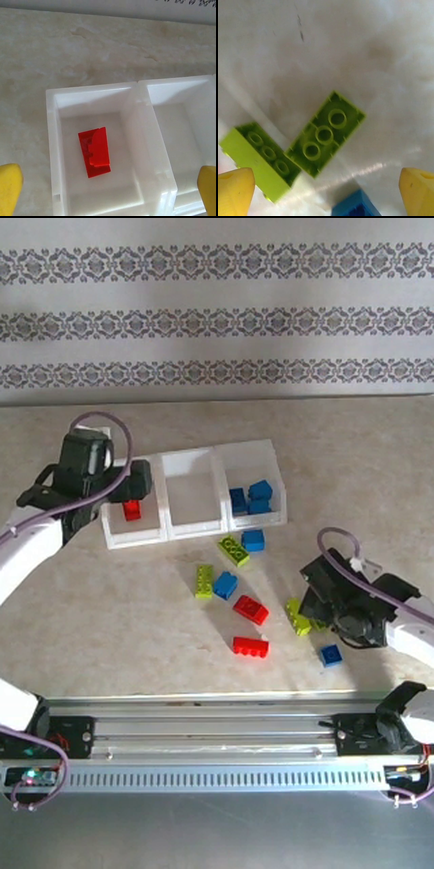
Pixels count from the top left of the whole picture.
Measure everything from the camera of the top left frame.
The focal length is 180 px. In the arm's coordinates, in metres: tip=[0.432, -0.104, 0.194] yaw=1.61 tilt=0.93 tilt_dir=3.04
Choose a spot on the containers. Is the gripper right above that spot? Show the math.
Containers: pixel (93, 88)
Where the gripper would land: (87, 188)
Gap right in the image ≈ -0.004 m
Gap up in the image ≈ 0.114 m
Image right, in the arm's axes = (cos(yaw), sin(yaw)) = (cos(1.61), sin(1.61)) = (-0.039, 0.999)
Image up, in the arm's axes = (-sin(yaw), cos(yaw)) = (-0.999, -0.039)
Move = gap right × image right + gap up × image up = -0.004 × (-0.039, 0.999) + 0.114 × (-0.999, -0.039) = (-0.114, -0.008) m
New position = tip + move = (0.432, -0.104) + (-0.114, -0.008) = (0.318, -0.112) m
Distance to move = √((-0.114)² + (-0.008)²) = 0.114 m
Lined up (within 0.02 m)? 0.114 ≥ 0.02, so no
